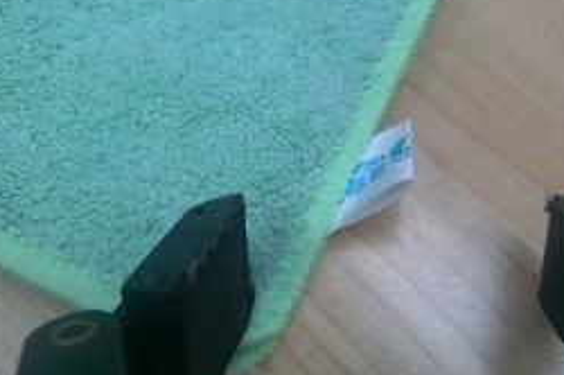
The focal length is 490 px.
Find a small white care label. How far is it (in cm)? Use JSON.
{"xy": [382, 177], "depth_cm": 11.6}
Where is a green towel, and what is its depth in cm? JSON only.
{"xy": [129, 73], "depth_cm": 12.9}
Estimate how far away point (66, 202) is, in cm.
11.6
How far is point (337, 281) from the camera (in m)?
0.11
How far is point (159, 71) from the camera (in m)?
0.13
